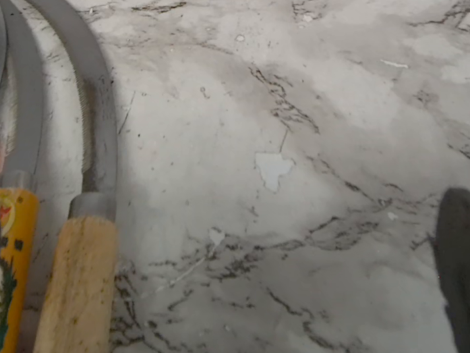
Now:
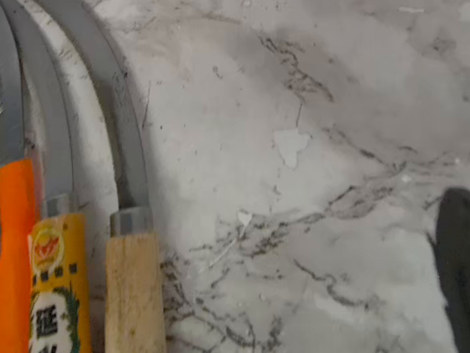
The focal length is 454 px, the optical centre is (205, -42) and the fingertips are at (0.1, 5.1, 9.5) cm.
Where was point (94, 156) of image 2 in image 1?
[62, 154]
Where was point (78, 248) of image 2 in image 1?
[28, 227]
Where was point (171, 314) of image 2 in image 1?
[116, 336]
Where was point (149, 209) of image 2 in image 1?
[113, 209]
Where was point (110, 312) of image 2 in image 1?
[51, 297]
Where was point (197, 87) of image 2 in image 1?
[182, 103]
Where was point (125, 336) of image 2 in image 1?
[65, 324]
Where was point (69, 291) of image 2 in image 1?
[9, 267]
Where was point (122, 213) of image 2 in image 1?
[85, 197]
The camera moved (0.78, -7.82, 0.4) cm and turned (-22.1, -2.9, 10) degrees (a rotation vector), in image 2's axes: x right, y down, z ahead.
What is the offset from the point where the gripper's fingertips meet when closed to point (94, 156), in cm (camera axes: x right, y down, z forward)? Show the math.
Same point in image 1: (62, 154)
Lens distortion: small
Corrected for the turn = (62, 154) rotated by (22.1, 2.9, -10) degrees = (116, -15)
Shift in y = -15 - 156 = -171 px
Pixels from centre = -15 - (-42) = 27 px
Depth = (focal length * move down - pixels from centre * move ahead) / shift = (454 * (-7.82) - 27 * 0.4) / (-171) = (-3550.28 - 10.8) / (-171) = -3561.08 / (-171) = 20.8 cm
Right of the camera ≈ -5.1 cm
Down from the camera ≈ 8.5 cm
From the fingertips = (right, down, depth) - fingertips = (-5.1, 8.5, 20.8) - (0.1, 5.1, 9.5) = (-5.2, 3.4, 11.3) cm
Between the fingers? no
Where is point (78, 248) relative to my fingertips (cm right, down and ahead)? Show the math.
Same point in image 1: (28, 227)
Lens distortion: small
Corrected for the turn = (28, 227) rotated by (22.1, 2.9, -10) degrees = (104, 44)
Shift in y = 44 - 248 = -204 px
Pixels from centre = 44 - (-42) = 86 px
Depth = (focal length * move down - pixels from centre * move ahead) / shift = (454 * (-7.82) - 86 * 0.4) / (-204) = (-3550.28 - 34.4) / (-204) = -3584.68 / (-204) = 17.6 cm
Right of the camera ≈ -4.9 cm
Down from the camera ≈ 10.5 cm
From the fingertips = (right, down, depth) - fingertips = (-4.9, 10.5, 17.6) - (0.1, 5.1, 9.5) = (-5.0, 5.4, 8.1) cm
Between the fingers? no
